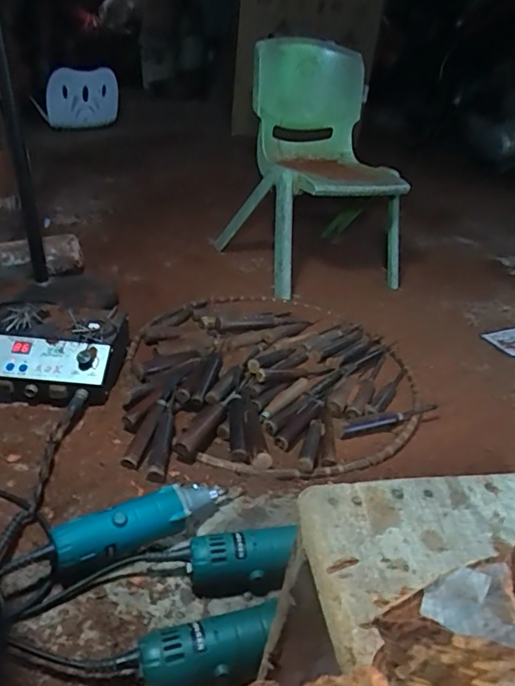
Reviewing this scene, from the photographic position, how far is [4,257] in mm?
1046

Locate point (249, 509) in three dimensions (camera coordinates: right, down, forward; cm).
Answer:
(-1.1, 21.6, 67.9)

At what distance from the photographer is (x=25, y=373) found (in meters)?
0.80

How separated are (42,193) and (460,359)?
1443 mm

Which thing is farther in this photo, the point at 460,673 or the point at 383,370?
the point at 383,370

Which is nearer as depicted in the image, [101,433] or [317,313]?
[101,433]

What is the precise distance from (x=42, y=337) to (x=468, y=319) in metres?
0.96

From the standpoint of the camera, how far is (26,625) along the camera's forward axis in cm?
52.0

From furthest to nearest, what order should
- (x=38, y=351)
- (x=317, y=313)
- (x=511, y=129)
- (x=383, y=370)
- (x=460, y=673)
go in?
(x=511, y=129)
(x=317, y=313)
(x=383, y=370)
(x=38, y=351)
(x=460, y=673)

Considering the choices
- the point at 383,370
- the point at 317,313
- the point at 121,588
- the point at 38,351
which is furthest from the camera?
the point at 317,313

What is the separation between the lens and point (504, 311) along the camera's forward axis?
130.2 cm

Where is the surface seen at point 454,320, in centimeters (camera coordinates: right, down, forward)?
(48.7, -5.6, 128.8)

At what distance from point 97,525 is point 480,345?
92.3 cm

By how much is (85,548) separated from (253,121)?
7.570 ft

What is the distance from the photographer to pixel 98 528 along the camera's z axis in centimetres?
56.1

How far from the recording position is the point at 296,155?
52.42 inches

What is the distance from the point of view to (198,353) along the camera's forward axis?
3.024 ft

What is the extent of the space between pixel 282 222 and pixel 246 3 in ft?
5.93

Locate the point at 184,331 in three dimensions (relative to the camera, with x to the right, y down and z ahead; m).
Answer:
(-0.138, -0.021, 0.989)

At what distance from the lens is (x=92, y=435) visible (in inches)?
29.67

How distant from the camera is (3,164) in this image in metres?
1.33

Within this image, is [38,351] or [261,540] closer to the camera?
[261,540]

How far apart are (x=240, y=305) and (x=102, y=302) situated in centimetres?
29.9
